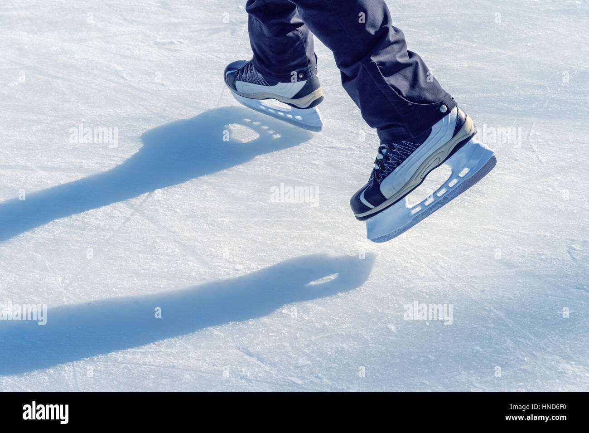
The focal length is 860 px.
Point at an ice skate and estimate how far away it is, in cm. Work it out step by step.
Position in the image: (413, 172)
Edges: (360, 220), (473, 133)
Size in pixels = √((473 - 360)² + (220 - 133)²) = 143 px
Real size ≈ 26.7 cm
Distance from the camera = focal length · real size / size in pixels = 860 · 26.7 / 143 = 160.6 cm
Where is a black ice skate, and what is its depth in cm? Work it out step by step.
Position in the image: (277, 95)
Edges: (225, 74), (320, 114)
Size in pixels = √((320 - 225)² + (114 - 74)²) = 103 px
Real size ≈ 23.7 cm
Distance from the camera = focal length · real size / size in pixels = 860 · 23.7 / 103 = 197.9 cm
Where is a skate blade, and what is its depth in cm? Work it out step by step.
Position in the image: (439, 198)
Edges: (370, 240), (492, 151)
Size in pixels = √((492 - 370)² + (240 - 151)²) = 151 px
Real size ≈ 28.4 cm
Distance from the camera = focal length · real size / size in pixels = 860 · 28.4 / 151 = 161.7 cm
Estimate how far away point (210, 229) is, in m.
1.696
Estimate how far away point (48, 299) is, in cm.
155.4
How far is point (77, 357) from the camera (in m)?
1.464
